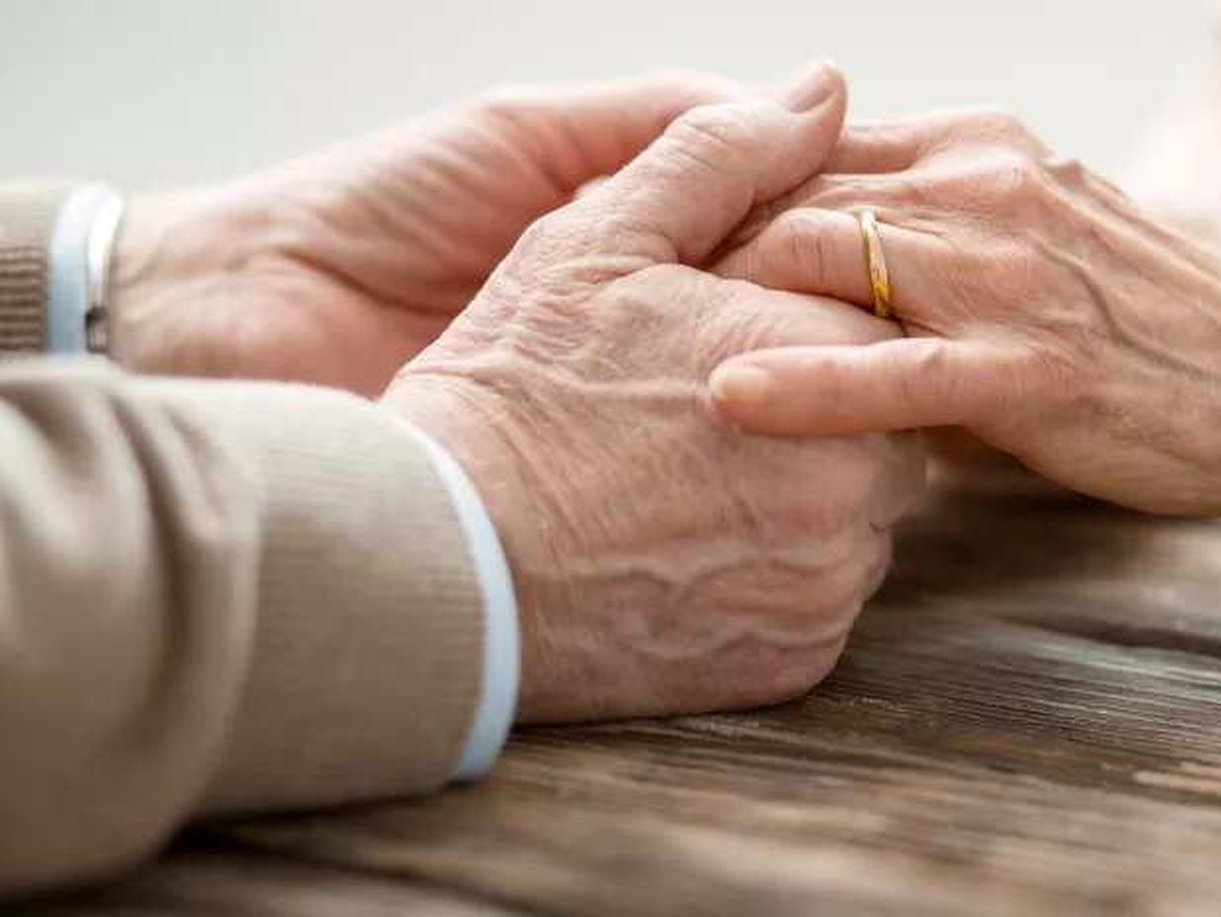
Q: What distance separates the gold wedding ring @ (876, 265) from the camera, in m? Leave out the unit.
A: 0.436
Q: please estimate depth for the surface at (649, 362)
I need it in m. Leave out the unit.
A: 0.420
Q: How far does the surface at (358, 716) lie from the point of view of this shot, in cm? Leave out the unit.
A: 36.5
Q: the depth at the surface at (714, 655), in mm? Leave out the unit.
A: 414
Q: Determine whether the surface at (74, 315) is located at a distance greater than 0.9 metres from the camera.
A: no
